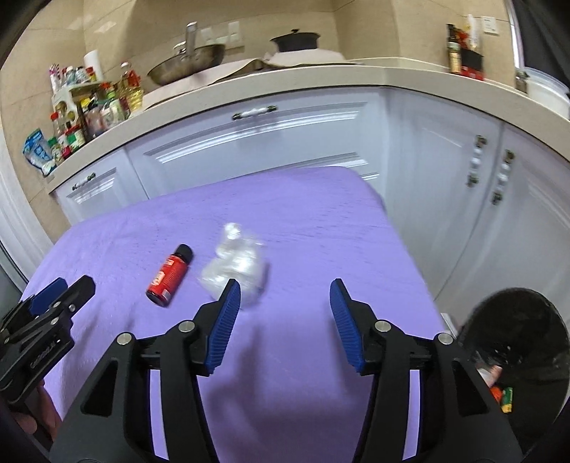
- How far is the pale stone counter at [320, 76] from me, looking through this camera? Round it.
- Close to 18 in.
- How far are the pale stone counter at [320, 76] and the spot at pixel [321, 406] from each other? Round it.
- About 25 in apart.
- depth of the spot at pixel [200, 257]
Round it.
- I'd say 9 in.
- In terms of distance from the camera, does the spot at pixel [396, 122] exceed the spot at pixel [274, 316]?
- Yes.
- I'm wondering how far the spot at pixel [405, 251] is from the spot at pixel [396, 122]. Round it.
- Just about 22 in.
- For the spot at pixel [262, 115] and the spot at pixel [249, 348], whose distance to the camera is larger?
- Probably the spot at pixel [262, 115].
